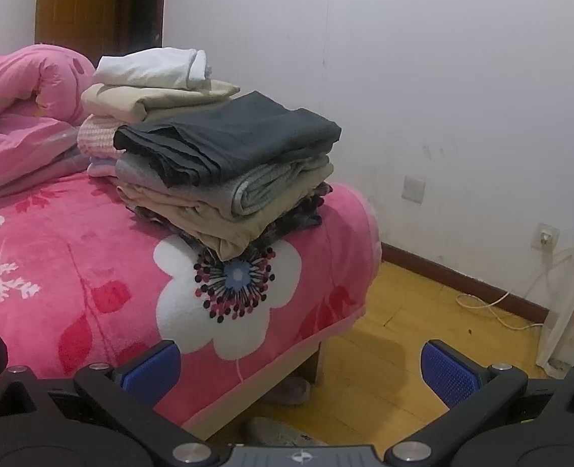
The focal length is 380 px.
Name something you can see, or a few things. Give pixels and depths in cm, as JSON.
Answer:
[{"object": "wooden floor", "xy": [387, 362], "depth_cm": 96.2}, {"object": "white wall", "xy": [482, 84], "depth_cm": 104.0}]

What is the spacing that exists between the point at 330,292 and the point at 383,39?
3.411 feet

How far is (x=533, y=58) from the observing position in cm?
89.4

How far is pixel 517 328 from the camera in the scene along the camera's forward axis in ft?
3.56

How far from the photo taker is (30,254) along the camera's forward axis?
0.45 meters

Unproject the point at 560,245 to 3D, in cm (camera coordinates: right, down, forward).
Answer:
(91.4, 2.9, 101.1)

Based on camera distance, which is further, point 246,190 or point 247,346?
point 247,346

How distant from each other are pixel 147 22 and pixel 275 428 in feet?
8.45

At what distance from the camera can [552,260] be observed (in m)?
1.04

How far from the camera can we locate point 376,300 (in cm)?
123.0

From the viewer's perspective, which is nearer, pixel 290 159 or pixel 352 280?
pixel 290 159

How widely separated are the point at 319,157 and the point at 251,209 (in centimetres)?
16.0

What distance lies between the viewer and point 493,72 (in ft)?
3.29

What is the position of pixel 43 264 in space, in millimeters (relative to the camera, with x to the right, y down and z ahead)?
(-328, 37, 425)

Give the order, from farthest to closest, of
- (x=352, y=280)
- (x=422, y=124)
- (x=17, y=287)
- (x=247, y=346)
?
(x=422, y=124) > (x=352, y=280) > (x=247, y=346) > (x=17, y=287)

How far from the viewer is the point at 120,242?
0.49 metres

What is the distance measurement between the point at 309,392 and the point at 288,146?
631 mm

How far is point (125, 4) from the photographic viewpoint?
2.31 metres
